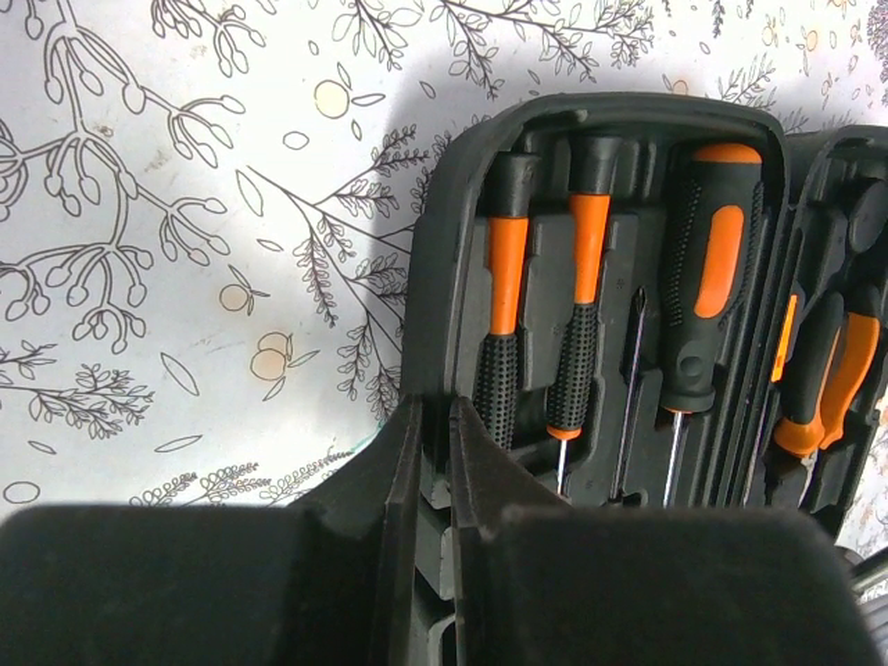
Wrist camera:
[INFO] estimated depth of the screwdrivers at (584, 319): 16 centimetres
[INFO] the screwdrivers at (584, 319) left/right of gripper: right
